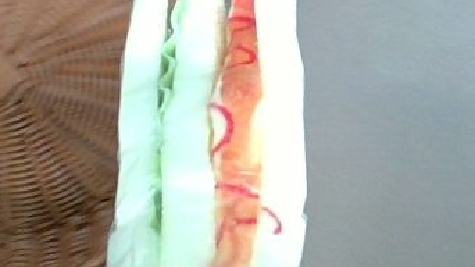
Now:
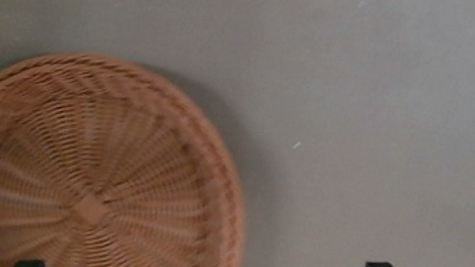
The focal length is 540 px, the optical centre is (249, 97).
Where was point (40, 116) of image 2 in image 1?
out of view
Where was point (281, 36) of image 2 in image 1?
out of view
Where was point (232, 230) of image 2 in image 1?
hidden
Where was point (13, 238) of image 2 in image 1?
out of view
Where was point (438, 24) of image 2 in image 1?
out of view
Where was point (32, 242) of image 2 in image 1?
out of view
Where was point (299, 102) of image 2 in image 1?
out of view
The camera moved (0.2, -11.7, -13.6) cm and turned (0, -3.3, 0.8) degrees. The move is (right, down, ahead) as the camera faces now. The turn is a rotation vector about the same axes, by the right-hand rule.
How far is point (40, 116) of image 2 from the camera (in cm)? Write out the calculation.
Match in image 1: out of view, so can't triangulate
Estimated depth ≈ 50.6 cm
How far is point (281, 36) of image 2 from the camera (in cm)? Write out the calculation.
Match in image 1: out of view, so can't triangulate
Estimated depth ≈ 49.8 cm
